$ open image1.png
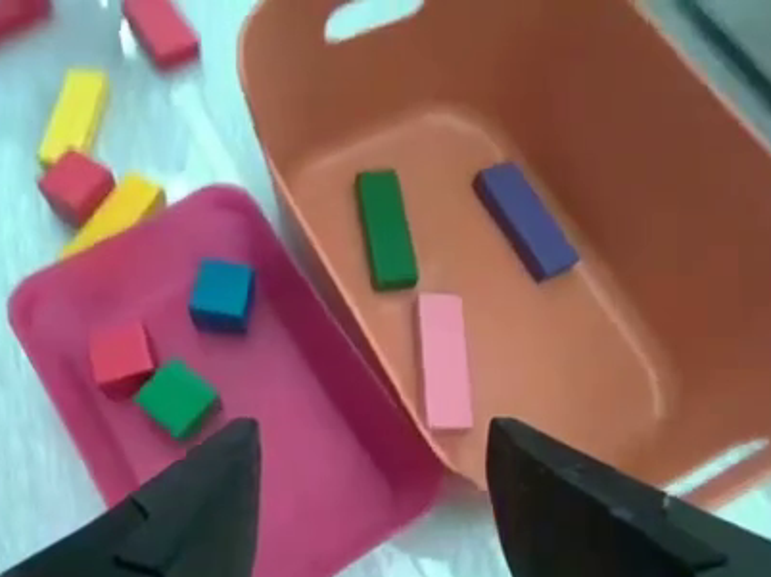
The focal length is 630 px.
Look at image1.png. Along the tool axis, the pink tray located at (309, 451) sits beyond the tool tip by 19.7 cm.
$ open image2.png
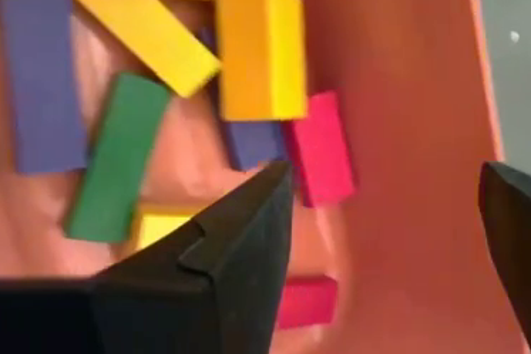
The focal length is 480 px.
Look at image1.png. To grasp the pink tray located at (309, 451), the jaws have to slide left.
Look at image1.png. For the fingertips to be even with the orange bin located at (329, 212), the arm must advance 29.1 cm.
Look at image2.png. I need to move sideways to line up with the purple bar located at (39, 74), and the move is 13.4 cm left.
